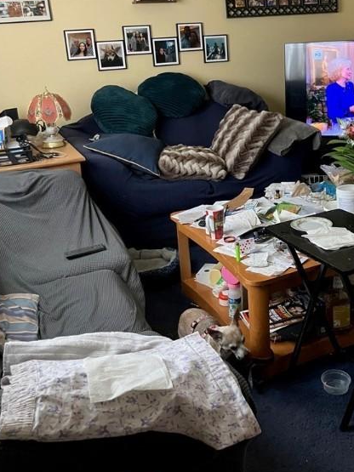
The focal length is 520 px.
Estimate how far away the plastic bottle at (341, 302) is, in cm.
220.5
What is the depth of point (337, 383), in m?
2.04
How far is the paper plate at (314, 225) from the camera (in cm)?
197.1
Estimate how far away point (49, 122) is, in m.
3.24
